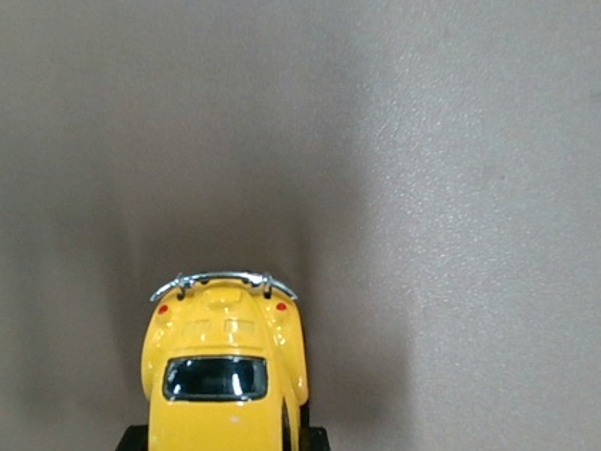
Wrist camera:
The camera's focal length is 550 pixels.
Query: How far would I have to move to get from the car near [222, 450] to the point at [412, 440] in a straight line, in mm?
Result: I'd say 59 mm.
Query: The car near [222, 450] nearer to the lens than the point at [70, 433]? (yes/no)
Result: Yes
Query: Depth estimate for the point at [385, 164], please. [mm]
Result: Its depth is about 150 mm.
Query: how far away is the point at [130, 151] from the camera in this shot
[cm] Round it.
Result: Depth: 15 cm.
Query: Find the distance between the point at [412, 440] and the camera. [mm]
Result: It's roughly 157 mm from the lens.
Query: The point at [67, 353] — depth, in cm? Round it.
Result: The point at [67, 353] sits about 16 cm away.
